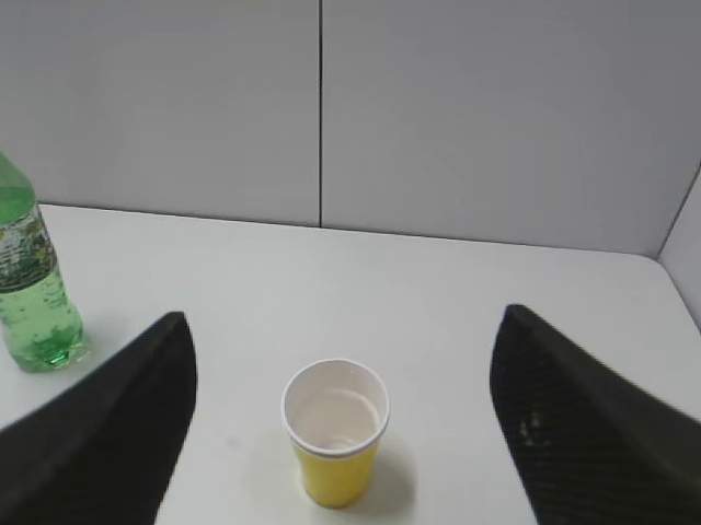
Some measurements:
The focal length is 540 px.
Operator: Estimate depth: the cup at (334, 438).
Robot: Somewhere near 40.3 centimetres.
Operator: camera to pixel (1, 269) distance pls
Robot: The depth is 39.7 centimetres.
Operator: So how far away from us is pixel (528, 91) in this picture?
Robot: The camera is 51.4 centimetres from pixel (528, 91).
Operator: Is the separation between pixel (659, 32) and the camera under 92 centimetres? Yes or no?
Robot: yes
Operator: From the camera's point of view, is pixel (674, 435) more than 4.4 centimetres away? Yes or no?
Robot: yes
